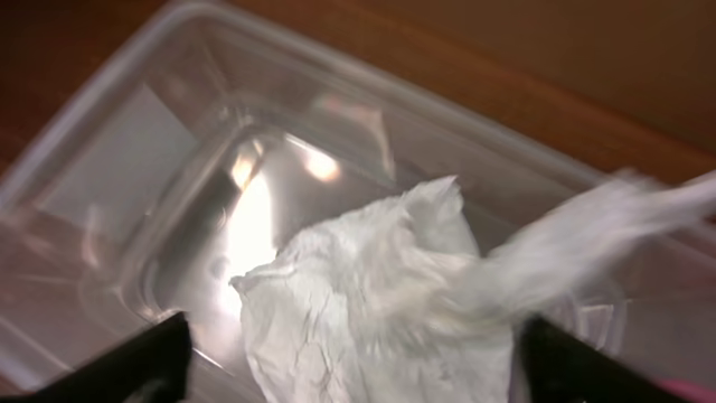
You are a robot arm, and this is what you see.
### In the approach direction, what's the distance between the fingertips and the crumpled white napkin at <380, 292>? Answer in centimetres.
10.3 centimeters.

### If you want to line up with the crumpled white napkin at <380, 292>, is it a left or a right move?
Right.

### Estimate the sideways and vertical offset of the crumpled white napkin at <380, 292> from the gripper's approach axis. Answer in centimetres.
1.4 centimeters to the right, then 7.3 centimeters down.

